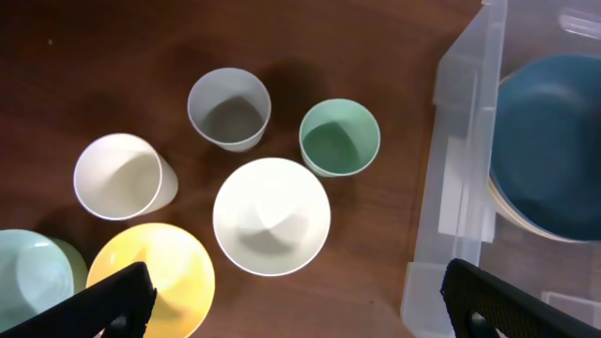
The green cup near <339, 132> sits on which side of the fingers, left or right?
Answer: right
Do I correct left or right to get aligned with the white cup near <124, 176>?
Answer: left
In this image, how far are the gripper's fingertips from the yellow bowl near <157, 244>?
Answer: 293 mm
